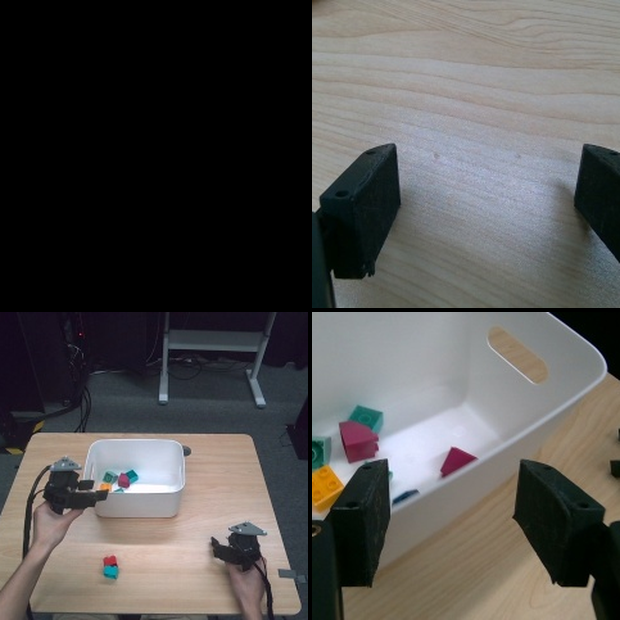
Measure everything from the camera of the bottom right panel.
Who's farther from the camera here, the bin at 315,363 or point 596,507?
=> the bin at 315,363
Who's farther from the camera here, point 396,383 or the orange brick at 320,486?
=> point 396,383
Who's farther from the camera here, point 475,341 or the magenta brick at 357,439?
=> point 475,341
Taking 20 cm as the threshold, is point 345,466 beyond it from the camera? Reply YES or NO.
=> YES.
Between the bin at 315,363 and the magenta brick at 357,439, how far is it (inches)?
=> I'd say 3.1 in.
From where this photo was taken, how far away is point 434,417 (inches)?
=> Looks like 13.7 in.
